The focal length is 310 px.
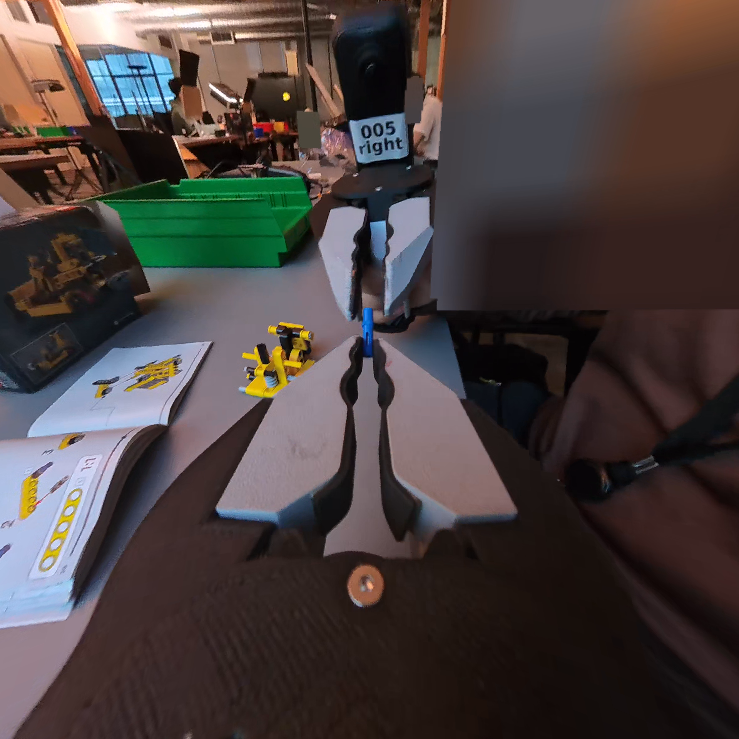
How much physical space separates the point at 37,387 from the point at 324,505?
354 mm

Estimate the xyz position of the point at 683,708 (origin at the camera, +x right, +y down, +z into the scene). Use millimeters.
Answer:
(183, 197, 180)

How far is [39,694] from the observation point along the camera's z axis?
12.7 cm

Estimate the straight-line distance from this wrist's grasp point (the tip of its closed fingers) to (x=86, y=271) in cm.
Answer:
33.7

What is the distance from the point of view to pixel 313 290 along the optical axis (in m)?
0.432

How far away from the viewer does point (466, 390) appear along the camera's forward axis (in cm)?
45.3

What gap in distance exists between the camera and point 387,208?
0.213m

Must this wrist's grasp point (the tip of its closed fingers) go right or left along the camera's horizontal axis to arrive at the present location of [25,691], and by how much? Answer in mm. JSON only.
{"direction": "left", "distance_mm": 142}

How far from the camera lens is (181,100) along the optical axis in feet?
8.981

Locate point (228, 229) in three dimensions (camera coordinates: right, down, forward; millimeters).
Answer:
(-212, -209, 465)

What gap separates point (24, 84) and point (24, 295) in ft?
25.771

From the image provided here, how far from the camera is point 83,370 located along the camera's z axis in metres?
0.301

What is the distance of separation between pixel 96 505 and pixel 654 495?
0.338 m

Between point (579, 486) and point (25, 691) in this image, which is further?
point (579, 486)

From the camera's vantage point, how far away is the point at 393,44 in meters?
0.174

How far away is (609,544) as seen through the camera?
0.721ft

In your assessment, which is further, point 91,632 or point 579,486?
point 579,486

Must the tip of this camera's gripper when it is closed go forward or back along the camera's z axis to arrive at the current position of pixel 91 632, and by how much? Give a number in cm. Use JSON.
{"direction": "back", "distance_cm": 10.4}

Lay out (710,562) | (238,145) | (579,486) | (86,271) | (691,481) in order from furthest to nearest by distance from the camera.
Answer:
(238,145)
(86,271)
(579,486)
(691,481)
(710,562)

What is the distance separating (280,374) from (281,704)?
0.767ft

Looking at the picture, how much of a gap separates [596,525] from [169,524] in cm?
27.9

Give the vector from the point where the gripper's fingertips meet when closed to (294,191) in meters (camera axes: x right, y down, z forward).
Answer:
(-0.146, -0.333, 0.452)

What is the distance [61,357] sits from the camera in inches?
11.63

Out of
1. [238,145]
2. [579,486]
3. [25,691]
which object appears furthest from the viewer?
[238,145]

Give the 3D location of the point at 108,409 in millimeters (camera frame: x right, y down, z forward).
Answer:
(-208, 32, 248)

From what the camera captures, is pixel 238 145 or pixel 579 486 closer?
pixel 579 486

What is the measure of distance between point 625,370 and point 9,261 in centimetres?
51.2
